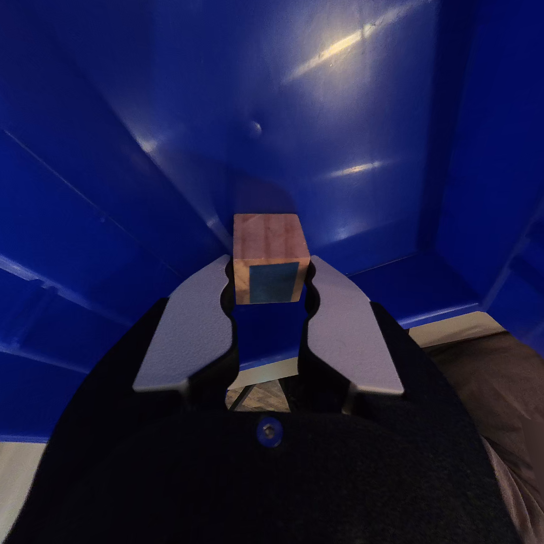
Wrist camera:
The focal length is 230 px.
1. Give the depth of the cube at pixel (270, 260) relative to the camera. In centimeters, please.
11.3
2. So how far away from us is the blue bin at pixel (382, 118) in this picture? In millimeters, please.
105
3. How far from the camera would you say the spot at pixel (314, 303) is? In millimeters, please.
98
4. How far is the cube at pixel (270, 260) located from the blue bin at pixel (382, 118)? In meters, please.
0.084
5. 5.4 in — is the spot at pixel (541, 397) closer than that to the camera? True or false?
false
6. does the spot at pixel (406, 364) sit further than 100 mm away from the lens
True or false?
false
